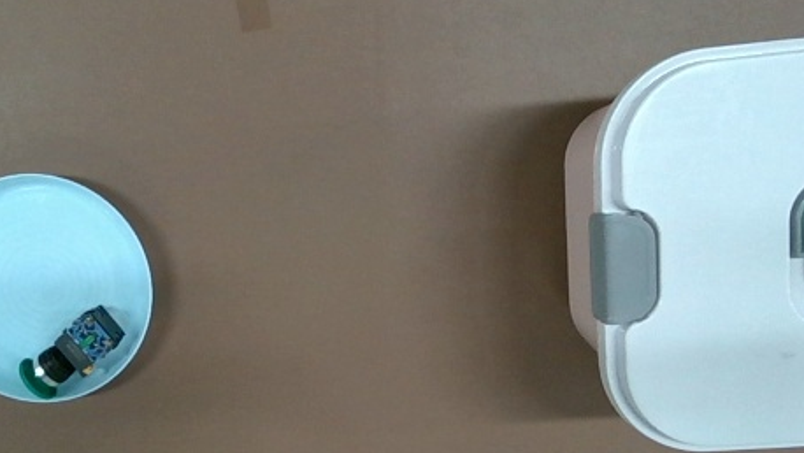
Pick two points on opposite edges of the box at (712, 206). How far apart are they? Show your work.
Actual size ≈ 23.5 cm
Opposite edges: (712, 48), (712, 452)
Size in pixels = 452 - 48 = 404 px
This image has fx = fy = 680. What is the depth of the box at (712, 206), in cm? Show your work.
Depth = focal length * actual size / size in pixels = 680 * 23.5 / 404 = 39.6 cm
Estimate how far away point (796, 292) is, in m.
0.387
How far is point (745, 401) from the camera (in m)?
0.397
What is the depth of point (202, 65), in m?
0.531
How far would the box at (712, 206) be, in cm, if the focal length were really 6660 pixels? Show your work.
Depth = focal length * actual size / size in pixels = 6660 * 23.5 / 404 = 387.4 cm
